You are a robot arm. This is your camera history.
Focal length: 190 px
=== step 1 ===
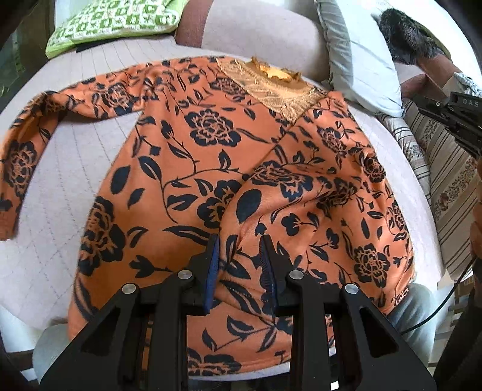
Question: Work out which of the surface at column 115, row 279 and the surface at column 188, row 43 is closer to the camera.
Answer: The surface at column 115, row 279.

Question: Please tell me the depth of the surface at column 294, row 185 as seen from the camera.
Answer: 171 millimetres.

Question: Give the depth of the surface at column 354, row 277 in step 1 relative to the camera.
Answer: 169 millimetres.

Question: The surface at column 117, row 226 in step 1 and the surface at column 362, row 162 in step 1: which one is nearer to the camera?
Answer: The surface at column 117, row 226 in step 1.

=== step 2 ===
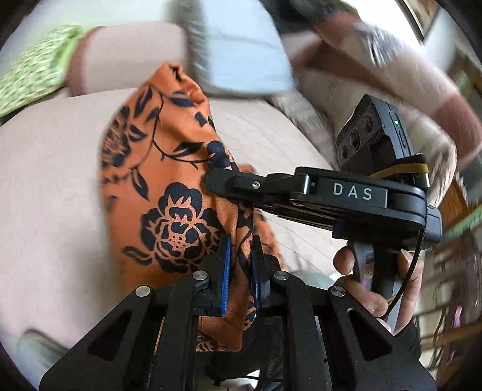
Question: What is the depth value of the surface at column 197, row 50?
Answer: 446 millimetres.

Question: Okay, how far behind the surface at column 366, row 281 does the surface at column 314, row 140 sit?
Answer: 490 millimetres.

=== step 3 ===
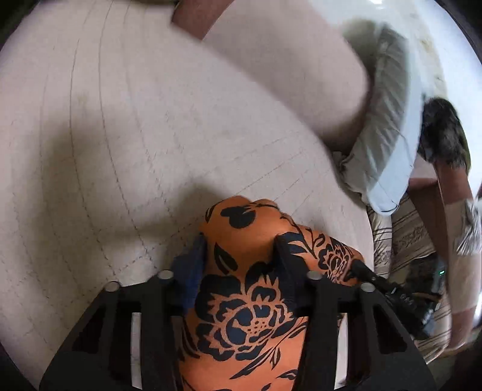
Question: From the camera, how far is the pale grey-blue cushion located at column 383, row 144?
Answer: 311 millimetres.

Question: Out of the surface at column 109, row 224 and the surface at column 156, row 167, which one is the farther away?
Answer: The surface at column 156, row 167.

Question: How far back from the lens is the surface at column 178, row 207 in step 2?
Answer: 129 millimetres.

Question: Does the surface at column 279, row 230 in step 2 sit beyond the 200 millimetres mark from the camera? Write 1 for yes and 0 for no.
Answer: 1

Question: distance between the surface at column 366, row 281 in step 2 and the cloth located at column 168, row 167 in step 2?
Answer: 156 millimetres.

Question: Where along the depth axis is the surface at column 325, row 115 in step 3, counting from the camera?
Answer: 374 millimetres.

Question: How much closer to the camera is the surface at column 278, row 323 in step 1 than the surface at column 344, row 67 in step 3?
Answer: 164 millimetres.

